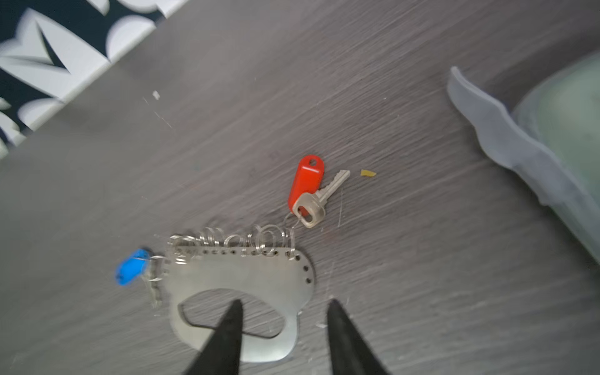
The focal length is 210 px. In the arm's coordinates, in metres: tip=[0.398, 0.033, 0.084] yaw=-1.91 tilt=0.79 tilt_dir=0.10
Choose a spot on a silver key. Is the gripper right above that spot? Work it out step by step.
Silver key: pixel (313, 202)
Spot straight below the gripper: (321, 281)
Gap right in the image ≈ -0.003 m
Gap up in the image ≈ 0.056 m
Image right, in the arm's axes = (cos(yaw), sin(yaw)) = (cos(-1.91), sin(-1.91)) = (-0.333, -0.943)
Image up, in the arm's axes = (-sin(yaw), cos(yaw)) = (0.943, -0.333)
Move = gap right · image right + gap up · image up = -0.003 · (-0.333, -0.943) + 0.056 · (0.943, -0.333) = (0.054, -0.016) m
Target = tip + move = (0.398, 0.033) + (0.054, -0.016) = (0.452, 0.017) m
Length of the move = √(0.054² + (-0.016)²) = 0.056 m
Lined up (within 0.02 m)? 0.056 ≥ 0.02, so no
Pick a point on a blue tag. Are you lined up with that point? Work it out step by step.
Blue tag: pixel (132, 267)
Spot straight below the gripper: (321, 281)
Gap right in the image ≈ -0.201 m
Gap up in the image ≈ 0.003 m
Image right, in the arm's axes = (cos(yaw), sin(yaw)) = (cos(-1.91), sin(-1.91)) = (-0.333, -0.943)
Image up, in the arm's axes = (-sin(yaw), cos(yaw)) = (0.943, -0.333)
Move = gap right · image right + gap up · image up = -0.201 · (-0.333, -0.943) + 0.003 · (0.943, -0.333) = (0.070, 0.189) m
Target = tip + move = (0.398, 0.033) + (0.070, 0.189) = (0.468, 0.222) m
Length of the move = √(0.070² + 0.189²) = 0.202 m
Lined up (within 0.02 m)? 0.202 ≥ 0.02, so no
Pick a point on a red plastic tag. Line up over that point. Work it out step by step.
Red plastic tag: pixel (311, 166)
Spot straight below the gripper: (321, 281)
Gap right in the image ≈ -0.003 m
Gap up in the image ≈ 0.085 m
Image right, in the arm's axes = (cos(yaw), sin(yaw)) = (cos(-1.91), sin(-1.91)) = (-0.333, -0.943)
Image up, in the arm's axes = (-sin(yaw), cos(yaw)) = (0.943, -0.333)
Move = gap right · image right + gap up · image up = -0.003 · (-0.333, -0.943) + 0.085 · (0.943, -0.333) = (0.081, -0.025) m
Target = tip + move = (0.398, 0.033) + (0.081, -0.025) = (0.479, 0.008) m
Length of the move = √(0.081² + (-0.025)²) = 0.085 m
Lined up before the move (within 0.02 m)? 0.085 ≥ 0.02, so no
